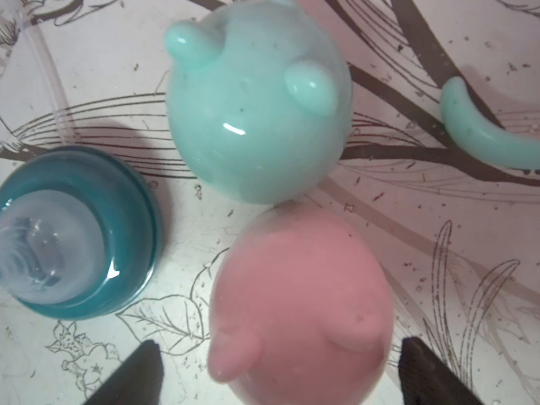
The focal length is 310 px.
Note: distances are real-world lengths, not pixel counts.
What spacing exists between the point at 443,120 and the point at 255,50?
0.080m

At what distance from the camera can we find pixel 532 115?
12.2 cm

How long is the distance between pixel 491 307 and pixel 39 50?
0.729 ft

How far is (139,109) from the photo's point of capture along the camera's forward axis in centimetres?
13.9

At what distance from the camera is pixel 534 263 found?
128 millimetres

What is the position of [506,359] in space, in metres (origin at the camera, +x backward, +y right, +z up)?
(-0.133, 0.099, -0.061)

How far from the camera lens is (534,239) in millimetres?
127

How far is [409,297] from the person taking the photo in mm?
135

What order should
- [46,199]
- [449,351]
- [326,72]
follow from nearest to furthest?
[326,72]
[46,199]
[449,351]

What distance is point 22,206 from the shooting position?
115mm

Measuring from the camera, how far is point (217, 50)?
8.3 centimetres

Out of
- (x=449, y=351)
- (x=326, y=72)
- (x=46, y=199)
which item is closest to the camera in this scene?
(x=326, y=72)

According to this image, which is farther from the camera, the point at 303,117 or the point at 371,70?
the point at 371,70

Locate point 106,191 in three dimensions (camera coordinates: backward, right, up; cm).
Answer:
(-12.1, -6.1, 0.4)

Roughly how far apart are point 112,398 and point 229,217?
7.5 cm

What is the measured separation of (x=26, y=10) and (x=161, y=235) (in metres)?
0.113

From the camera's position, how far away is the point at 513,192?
12.6 centimetres

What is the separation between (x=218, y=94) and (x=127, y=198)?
0.200 feet

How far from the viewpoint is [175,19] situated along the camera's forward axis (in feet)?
0.438

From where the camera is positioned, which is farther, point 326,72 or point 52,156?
point 52,156

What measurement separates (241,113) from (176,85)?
0.076 ft

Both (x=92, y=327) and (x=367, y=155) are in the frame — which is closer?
(x=367, y=155)

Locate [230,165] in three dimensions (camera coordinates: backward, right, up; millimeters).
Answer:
(-99, -12, 11)
